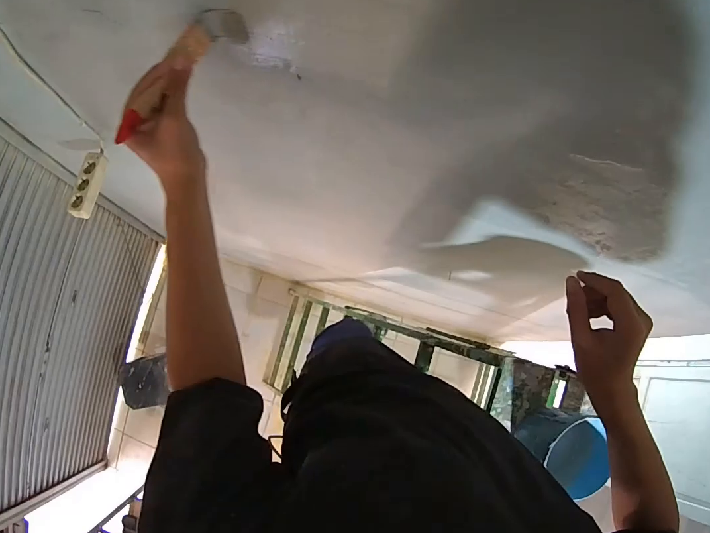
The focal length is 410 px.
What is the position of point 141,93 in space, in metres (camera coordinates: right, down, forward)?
(-0.204, -0.163, 0.326)

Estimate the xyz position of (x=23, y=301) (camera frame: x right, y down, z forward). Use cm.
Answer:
(-132.1, 16.2, 122.9)

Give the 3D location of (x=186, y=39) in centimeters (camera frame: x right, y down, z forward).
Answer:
(-16.4, -22.0, 32.9)

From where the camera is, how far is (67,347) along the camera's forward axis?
160.1 cm

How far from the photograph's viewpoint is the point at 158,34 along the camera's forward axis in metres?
0.35

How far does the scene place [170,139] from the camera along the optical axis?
350 mm

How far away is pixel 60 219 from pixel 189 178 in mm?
1450

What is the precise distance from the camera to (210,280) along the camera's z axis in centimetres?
40.8

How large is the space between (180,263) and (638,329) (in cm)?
45.2

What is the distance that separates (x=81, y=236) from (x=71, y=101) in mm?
1150

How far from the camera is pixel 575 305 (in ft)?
1.17

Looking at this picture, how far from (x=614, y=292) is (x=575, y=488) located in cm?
34.4

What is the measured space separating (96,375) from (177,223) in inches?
84.22

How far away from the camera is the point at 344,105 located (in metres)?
0.45

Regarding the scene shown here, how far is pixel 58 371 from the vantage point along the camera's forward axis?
5.069 ft

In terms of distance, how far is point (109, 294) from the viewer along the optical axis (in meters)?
1.91

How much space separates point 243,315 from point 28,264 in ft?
4.35

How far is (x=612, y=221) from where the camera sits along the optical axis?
517 mm
